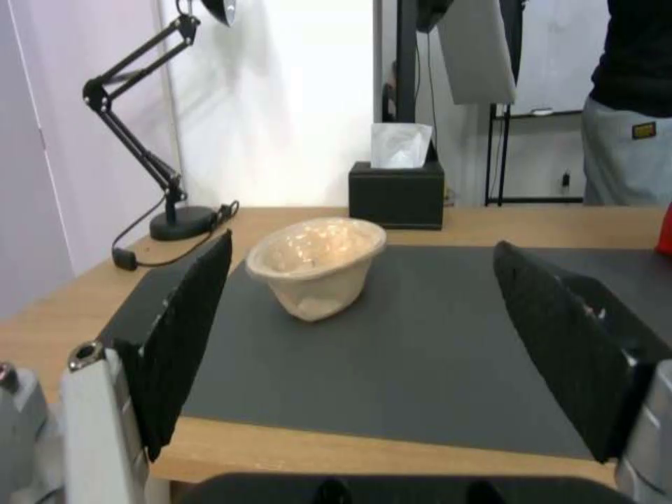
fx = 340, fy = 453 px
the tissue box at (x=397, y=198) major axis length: 20 cm
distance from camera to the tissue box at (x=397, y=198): 73 cm
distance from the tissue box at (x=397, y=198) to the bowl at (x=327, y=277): 35 cm
